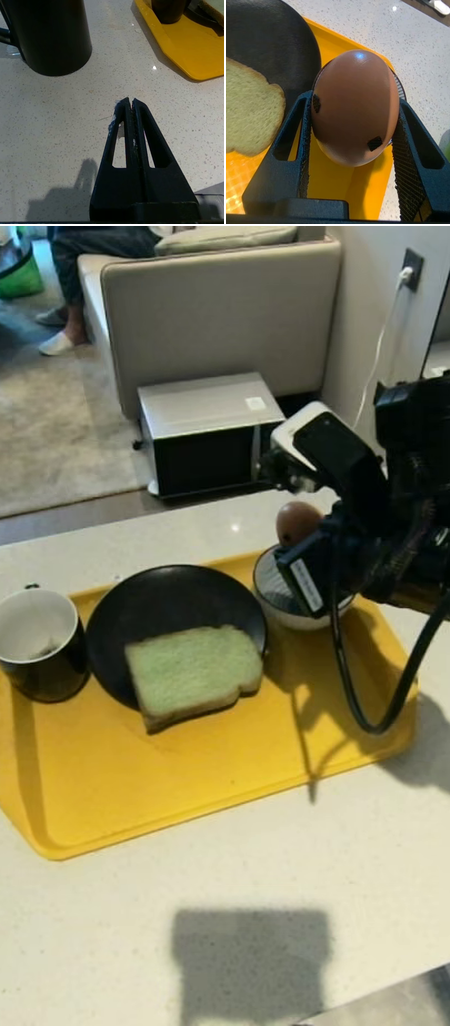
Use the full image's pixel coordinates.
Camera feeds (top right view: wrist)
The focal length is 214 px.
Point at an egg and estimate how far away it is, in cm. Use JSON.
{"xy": [355, 107], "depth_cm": 8.7}
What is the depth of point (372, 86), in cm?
8.7
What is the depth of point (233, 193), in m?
0.25
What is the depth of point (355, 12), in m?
0.34
